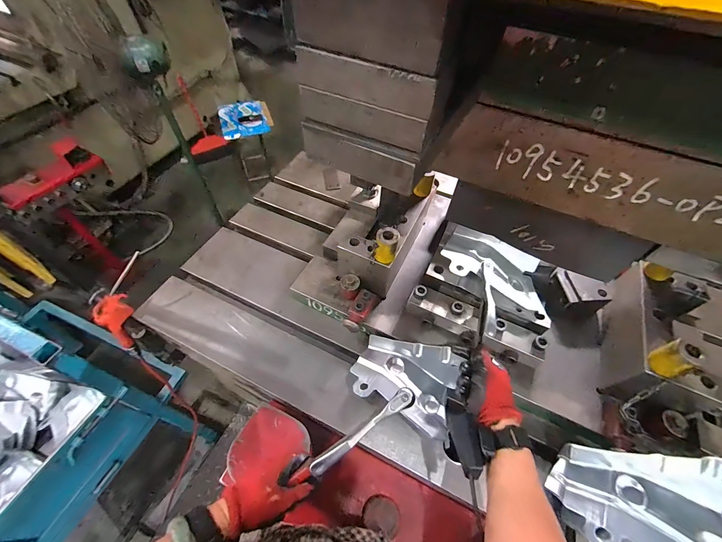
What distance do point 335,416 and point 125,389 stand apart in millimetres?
514

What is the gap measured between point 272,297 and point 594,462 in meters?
0.622

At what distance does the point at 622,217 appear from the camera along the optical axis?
0.304 m

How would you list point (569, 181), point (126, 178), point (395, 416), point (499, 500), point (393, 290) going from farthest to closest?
point (126, 178), point (393, 290), point (395, 416), point (499, 500), point (569, 181)

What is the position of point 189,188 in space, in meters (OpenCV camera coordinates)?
(-1.053, -0.507, 1.897)

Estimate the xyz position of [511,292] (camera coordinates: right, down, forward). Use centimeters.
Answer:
(28.0, 4.1, 57.7)

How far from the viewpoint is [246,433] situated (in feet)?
1.632

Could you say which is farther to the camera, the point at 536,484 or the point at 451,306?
the point at 451,306

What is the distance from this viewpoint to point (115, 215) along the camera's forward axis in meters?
1.600

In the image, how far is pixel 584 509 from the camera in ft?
1.405

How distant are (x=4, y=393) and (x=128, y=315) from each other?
46.8cm

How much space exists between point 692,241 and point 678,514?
370 mm

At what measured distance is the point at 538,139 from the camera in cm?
28.7

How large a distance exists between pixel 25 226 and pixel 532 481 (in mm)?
1672

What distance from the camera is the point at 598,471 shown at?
0.447m

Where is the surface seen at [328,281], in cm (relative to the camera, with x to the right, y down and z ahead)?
(-7.2, 2.2, 67.2)

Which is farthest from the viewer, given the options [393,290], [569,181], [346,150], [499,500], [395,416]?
[393,290]

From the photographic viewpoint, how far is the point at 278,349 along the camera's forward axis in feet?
2.057

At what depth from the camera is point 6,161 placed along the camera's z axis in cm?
114.6

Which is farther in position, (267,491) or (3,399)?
(3,399)

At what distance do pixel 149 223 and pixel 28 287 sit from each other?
1428 mm

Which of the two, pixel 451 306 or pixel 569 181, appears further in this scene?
pixel 451 306

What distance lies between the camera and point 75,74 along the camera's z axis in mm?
1258
